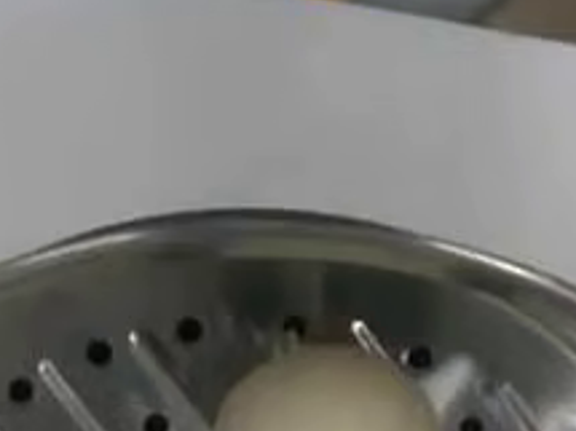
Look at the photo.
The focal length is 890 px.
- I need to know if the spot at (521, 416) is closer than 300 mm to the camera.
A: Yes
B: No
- A
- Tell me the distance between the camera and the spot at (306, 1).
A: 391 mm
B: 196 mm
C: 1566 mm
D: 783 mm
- A
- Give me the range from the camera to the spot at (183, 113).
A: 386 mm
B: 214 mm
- A
